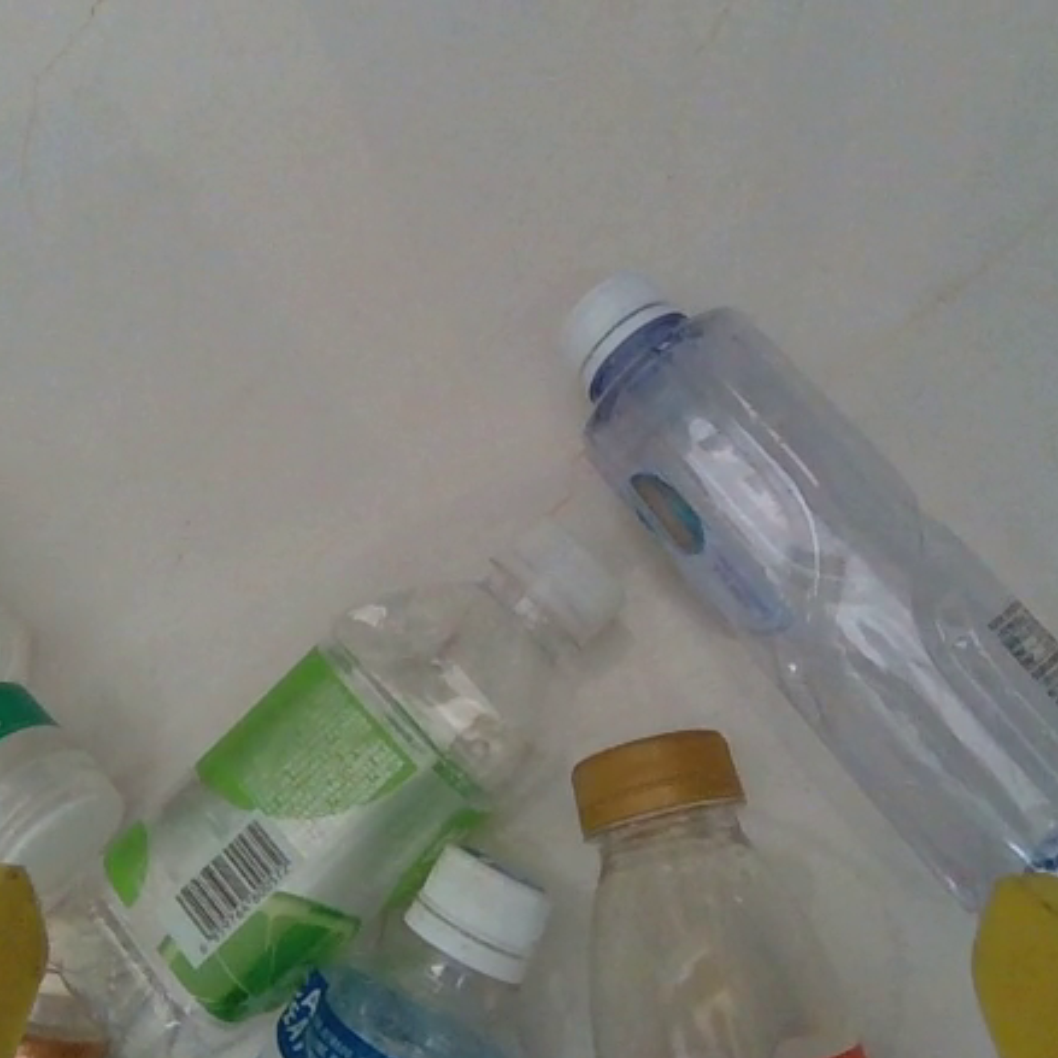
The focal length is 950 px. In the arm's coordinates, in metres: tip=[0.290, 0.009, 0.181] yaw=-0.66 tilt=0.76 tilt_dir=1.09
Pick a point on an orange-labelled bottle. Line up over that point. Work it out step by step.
Orange-labelled bottle: at (726, 1042)
Where the gripper would land: (599, 878)
Error right in the picture: about 0.027 m
Error up in the picture: about -0.031 m
Picture right, in the arm's axes = (cos(yaw), sin(yaw)) = (cos(-0.66), sin(-0.66)) = (0.790, -0.613)
Picture up, in the arm's axes = (-sin(yaw), cos(yaw)) = (0.613, 0.790)
Move = error right * picture right + error up * picture up = 0.027 * (0.790, -0.613) + (-0.031) * (0.613, 0.790) = (0.002, -0.041) m
New position = tip + move = (0.290, 0.009) + (0.002, -0.041) = (0.292, -0.032) m
Distance to move = sqrt(0.002^2 + (-0.041)^2) = 0.041 m
Lined up before moving (within 0.02 m)? 0.041 >= 0.02, so no
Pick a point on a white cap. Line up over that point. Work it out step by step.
White cap: at (625, 302)
Where the gripper would land: (599, 878)
Error right in the picture: about 0.010 m
Error up in the picture: about 0.145 m
Picture right, in the arm's axes = (cos(yaw), sin(yaw)) = (cos(-0.66), sin(-0.66)) = (0.790, -0.613)
Picture up, in the arm's axes = (-sin(yaw), cos(yaw)) = (0.613, 0.790)
Move = error right * picture right + error up * picture up = 0.010 * (0.790, -0.613) + 0.145 * (0.613, 0.790) = (0.097, 0.108) m
New position = tip + move = (0.290, 0.009) + (0.097, 0.108) = (0.387, 0.117) m
Distance to move = sqrt(0.097^2 + 0.108^2) = 0.145 m
Lined up before moving (within 0.02 m)? 0.145 >= 0.02, so no
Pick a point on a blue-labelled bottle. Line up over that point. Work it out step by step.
Blue-labelled bottle: at (972, 729)
Where the gripper would land: (599, 878)
Error right in the picture: about 0.080 m
Error up in the picture: about 0.032 m
Picture right, in the arm's axes = (cos(yaw), sin(yaw)) = (cos(-0.66), sin(-0.66)) = (0.790, -0.613)
Picture up, in the arm's axes = (-sin(yaw), cos(yaw)) = (0.613, 0.790)
Move = error right * picture right + error up * picture up = 0.080 * (0.790, -0.613) + 0.032 * (0.613, 0.790) = (0.083, -0.024) m
New position = tip + move = (0.290, 0.009) + (0.083, -0.024) = (0.373, -0.015) m
Distance to move = sqrt(0.083^2 + (-0.024)^2) = 0.086 m
Lined up before moving (within 0.02 m)? 0.086 >= 0.02, so no
